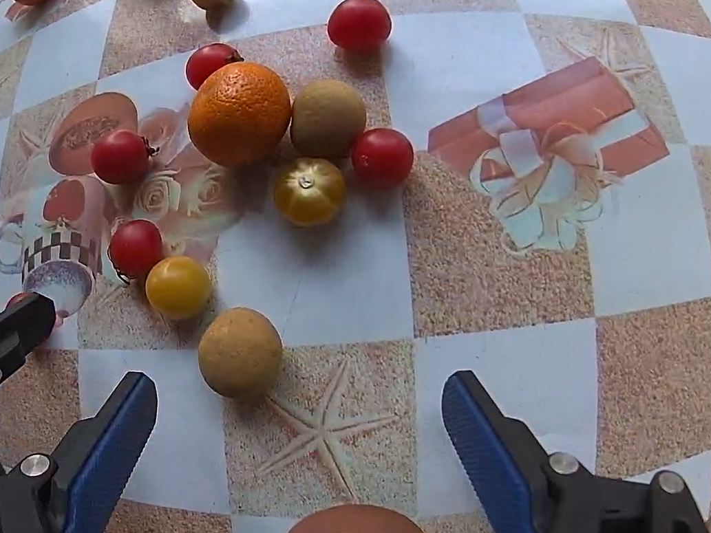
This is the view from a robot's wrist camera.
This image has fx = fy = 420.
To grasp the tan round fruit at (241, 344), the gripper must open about 2.5 centimeters.
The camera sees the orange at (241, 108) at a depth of 12.1 centimeters.
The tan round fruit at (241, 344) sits 12.0 centimeters from the camera.
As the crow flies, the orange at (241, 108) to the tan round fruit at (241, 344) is 7.0 centimeters.
